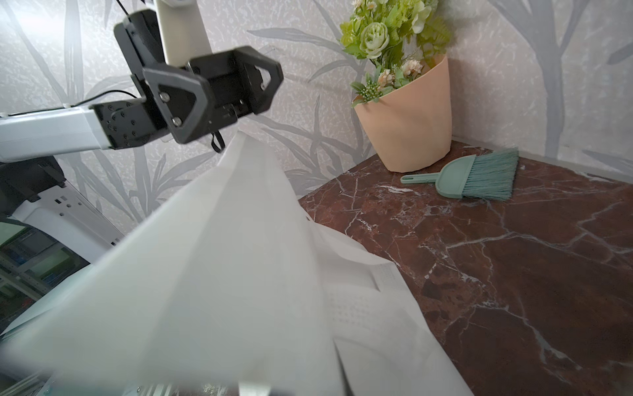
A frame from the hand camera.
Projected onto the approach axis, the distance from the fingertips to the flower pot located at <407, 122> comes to 40 cm.
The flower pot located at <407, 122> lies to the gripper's right.
